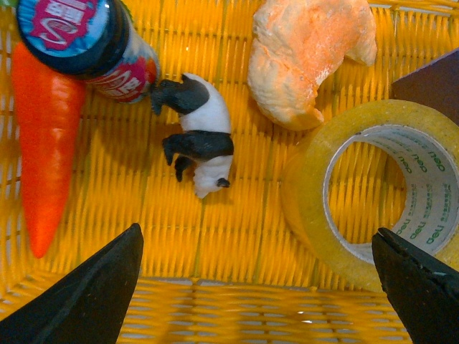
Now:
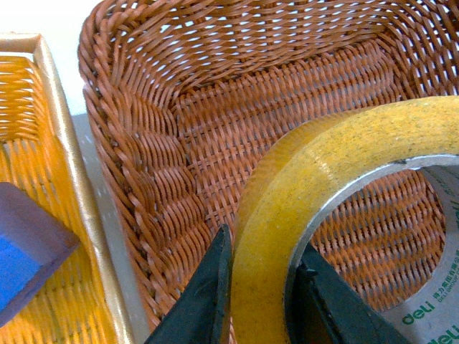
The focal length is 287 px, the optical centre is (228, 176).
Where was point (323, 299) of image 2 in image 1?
on the gripper
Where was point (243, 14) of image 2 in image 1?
out of view
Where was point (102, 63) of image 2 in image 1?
out of view
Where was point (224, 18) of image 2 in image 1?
out of view
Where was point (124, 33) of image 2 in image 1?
out of view
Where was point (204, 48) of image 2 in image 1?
out of view
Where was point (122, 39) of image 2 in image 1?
out of view
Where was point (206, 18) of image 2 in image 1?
out of view
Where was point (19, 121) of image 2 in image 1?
out of view
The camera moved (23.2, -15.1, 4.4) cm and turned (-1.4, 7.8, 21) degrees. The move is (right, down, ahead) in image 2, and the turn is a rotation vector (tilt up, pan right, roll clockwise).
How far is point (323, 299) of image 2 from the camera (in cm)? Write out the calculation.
In image 1: it moves with the camera, so can't triangulate
Depth by eye ≈ 6.6 cm
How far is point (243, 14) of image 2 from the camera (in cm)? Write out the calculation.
In image 1: out of view, so can't triangulate
Depth by eye ≈ 17.2 cm
